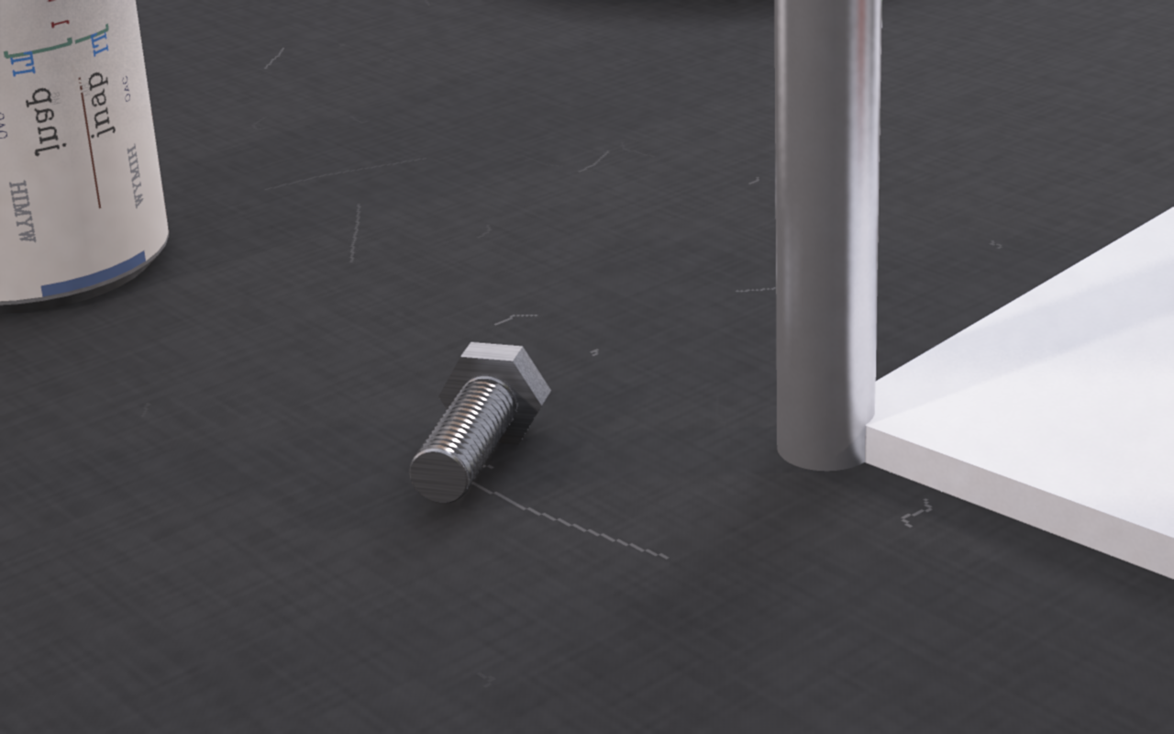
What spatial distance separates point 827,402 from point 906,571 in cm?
4.1

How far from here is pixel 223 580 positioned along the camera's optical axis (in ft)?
1.255

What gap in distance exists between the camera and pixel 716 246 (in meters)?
0.509

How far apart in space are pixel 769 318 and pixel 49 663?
18.3 centimetres

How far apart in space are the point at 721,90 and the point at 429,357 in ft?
0.603

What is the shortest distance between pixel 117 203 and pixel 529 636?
0.602ft

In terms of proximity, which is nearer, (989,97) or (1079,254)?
(1079,254)

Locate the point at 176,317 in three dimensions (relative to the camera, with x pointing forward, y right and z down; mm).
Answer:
(486, -94, -11)

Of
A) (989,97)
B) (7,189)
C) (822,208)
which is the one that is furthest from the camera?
(989,97)

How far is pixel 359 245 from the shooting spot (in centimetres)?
52.0

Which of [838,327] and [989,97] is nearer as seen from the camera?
[838,327]

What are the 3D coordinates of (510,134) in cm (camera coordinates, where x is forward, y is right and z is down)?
(58.6, -2.1, -6.4)

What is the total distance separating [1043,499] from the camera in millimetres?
383

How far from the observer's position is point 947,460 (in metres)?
0.396

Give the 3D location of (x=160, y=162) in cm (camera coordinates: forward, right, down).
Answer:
(57.8, -11.6, -5.6)

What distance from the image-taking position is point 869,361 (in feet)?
1.320

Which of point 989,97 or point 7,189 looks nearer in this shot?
point 7,189

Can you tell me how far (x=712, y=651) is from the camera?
1.165 ft

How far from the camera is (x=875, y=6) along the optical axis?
372 millimetres

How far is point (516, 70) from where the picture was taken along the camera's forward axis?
25.04 inches

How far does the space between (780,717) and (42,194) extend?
0.229 meters

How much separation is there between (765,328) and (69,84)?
16.4 centimetres

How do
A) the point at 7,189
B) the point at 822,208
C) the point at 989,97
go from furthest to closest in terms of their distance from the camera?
the point at 989,97 > the point at 7,189 > the point at 822,208
